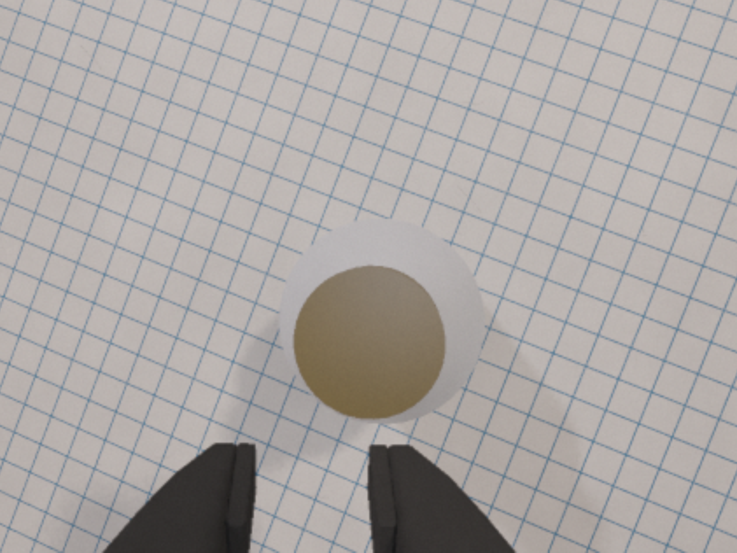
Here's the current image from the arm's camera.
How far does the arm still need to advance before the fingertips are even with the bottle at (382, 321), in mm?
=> 46 millimeters
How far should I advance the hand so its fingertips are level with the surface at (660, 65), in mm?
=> 198 millimeters
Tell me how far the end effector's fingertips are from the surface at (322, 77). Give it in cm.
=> 21.4 centimeters
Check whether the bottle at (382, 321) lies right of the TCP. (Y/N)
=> Y
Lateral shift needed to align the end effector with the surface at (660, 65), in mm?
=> right by 130 millimeters
